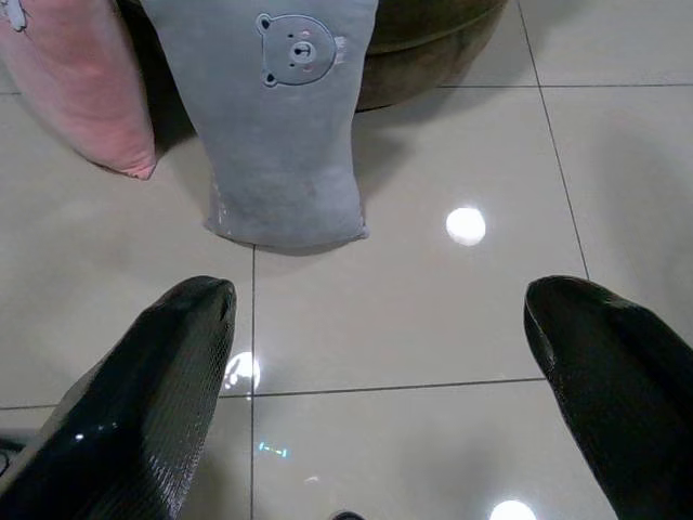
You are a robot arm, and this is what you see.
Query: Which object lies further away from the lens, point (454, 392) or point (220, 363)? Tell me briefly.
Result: Comparing point (220, 363) and point (454, 392), the more distant object is point (454, 392).
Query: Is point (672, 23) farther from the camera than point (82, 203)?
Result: yes
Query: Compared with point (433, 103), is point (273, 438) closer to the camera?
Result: yes
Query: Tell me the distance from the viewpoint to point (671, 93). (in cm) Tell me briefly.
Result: From the lens, point (671, 93) is about 89.2 centimetres away.
